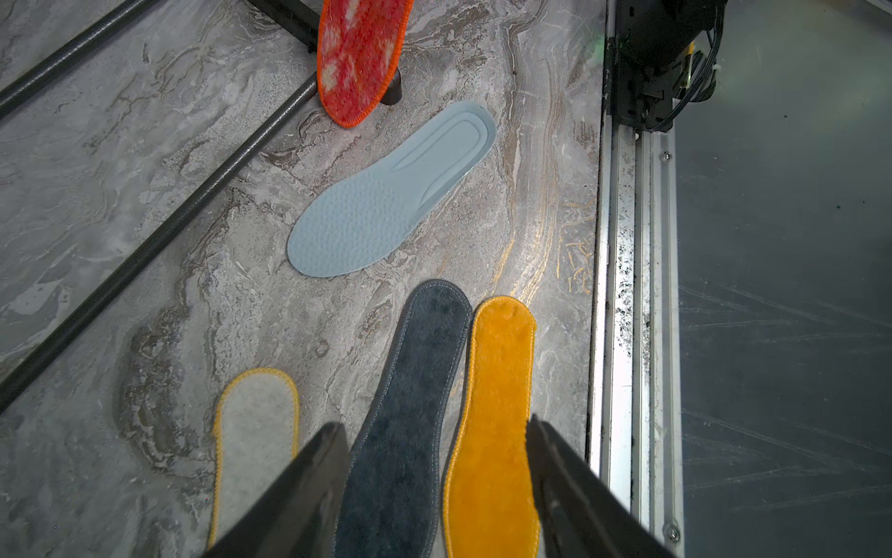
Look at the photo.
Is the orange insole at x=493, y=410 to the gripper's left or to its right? My answer: right.
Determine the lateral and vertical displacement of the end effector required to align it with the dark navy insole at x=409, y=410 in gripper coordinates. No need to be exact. To center the dark navy insole at x=409, y=410 on the tool axis, the gripper moves 25 mm to the left and 135 mm down.
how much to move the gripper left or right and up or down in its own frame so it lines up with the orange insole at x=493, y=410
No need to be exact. Aligning the claw with the orange insole at x=493, y=410 in the end effector's frame takes 47 mm to the right and 142 mm down.
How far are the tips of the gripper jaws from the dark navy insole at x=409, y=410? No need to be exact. About 184 mm from the dark navy insole at x=409, y=410.
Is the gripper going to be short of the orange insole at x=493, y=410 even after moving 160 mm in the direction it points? No
